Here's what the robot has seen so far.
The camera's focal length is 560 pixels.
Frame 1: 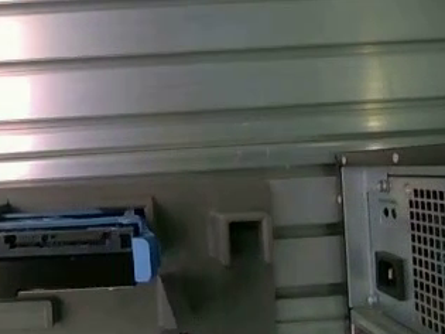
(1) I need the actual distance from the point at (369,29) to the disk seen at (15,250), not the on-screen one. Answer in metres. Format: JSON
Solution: {"answer_m": 0.286}
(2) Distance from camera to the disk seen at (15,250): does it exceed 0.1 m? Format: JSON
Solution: {"answer": true}
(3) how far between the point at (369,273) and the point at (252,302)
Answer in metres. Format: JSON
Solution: {"answer_m": 0.076}
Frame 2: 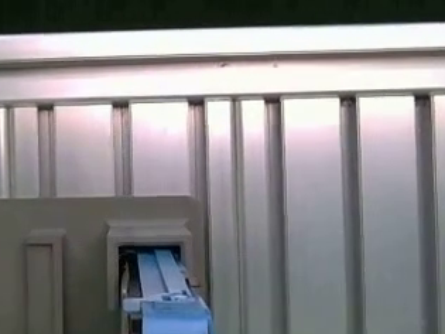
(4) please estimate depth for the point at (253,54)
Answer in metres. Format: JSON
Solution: {"answer_m": 0.299}
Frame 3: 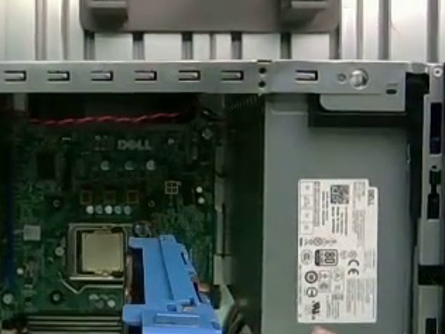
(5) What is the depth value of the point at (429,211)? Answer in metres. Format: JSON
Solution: {"answer_m": 0.308}
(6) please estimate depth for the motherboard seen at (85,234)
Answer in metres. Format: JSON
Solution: {"answer_m": 0.427}
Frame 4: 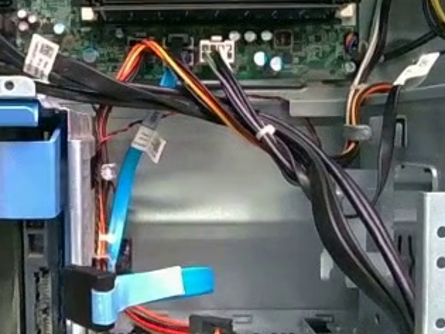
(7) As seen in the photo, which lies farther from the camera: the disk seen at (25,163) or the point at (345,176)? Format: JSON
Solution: {"answer": "point at (345,176)"}
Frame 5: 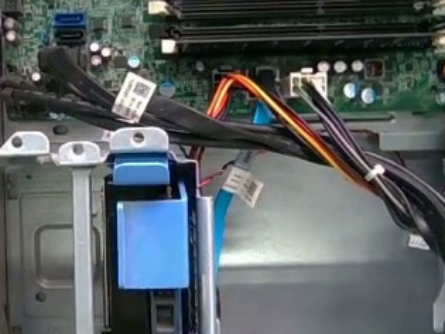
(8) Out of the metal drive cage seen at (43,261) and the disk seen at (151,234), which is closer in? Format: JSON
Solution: {"answer": "disk"}
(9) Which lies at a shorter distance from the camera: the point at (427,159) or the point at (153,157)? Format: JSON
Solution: {"answer": "point at (153,157)"}
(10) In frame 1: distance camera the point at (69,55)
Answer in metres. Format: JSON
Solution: {"answer_m": 0.361}
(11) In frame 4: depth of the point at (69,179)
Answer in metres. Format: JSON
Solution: {"answer_m": 0.194}
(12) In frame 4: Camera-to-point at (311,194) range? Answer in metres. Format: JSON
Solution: {"answer_m": 0.260}
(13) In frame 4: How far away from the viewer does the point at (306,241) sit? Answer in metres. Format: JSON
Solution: {"answer_m": 0.360}
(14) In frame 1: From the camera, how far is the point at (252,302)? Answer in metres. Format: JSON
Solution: {"answer_m": 0.373}
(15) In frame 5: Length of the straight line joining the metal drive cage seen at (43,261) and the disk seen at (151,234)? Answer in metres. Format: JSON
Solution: {"answer_m": 0.171}
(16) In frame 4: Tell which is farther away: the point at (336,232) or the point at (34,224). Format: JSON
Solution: {"answer": "point at (336,232)"}
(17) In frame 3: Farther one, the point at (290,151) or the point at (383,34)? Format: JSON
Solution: {"answer": "point at (383,34)"}
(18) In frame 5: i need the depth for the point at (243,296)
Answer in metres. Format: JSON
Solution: {"answer_m": 0.332}
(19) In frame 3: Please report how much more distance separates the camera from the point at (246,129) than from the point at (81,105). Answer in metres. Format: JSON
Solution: {"answer_m": 0.072}
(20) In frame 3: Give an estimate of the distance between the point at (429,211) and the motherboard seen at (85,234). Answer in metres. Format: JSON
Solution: {"answer_m": 0.245}
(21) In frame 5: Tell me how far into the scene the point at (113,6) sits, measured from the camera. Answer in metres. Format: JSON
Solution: {"answer_m": 0.298}
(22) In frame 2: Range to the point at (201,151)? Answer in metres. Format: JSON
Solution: {"answer_m": 0.296}
